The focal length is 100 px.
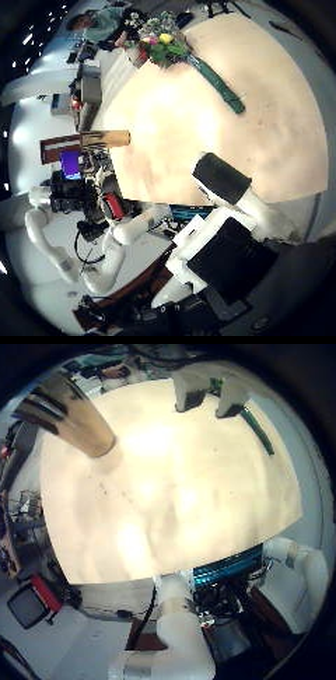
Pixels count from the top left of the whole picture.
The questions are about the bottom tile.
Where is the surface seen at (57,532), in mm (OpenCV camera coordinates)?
(-393, 57, 243)

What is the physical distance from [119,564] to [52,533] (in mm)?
307

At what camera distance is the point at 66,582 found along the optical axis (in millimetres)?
860

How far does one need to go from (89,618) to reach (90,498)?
7.444 ft

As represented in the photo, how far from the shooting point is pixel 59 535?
0.798ft

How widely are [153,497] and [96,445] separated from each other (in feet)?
0.650

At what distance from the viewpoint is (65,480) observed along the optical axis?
243mm

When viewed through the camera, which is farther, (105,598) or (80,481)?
(105,598)

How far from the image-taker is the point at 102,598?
0.958m

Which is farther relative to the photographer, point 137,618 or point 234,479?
point 137,618

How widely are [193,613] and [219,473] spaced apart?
35.4cm

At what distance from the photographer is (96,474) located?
0.837ft

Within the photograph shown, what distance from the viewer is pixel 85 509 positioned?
254 millimetres

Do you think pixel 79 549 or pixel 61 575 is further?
pixel 61 575

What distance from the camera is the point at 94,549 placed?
0.259 m

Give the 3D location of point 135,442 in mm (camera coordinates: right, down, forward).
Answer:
(-82, -201, 264)

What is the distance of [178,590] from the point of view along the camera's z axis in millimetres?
229

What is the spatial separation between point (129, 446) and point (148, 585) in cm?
129.0

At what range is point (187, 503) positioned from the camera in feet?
0.916

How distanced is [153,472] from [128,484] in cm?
7.4

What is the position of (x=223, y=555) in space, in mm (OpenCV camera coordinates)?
(175, 127, 292)
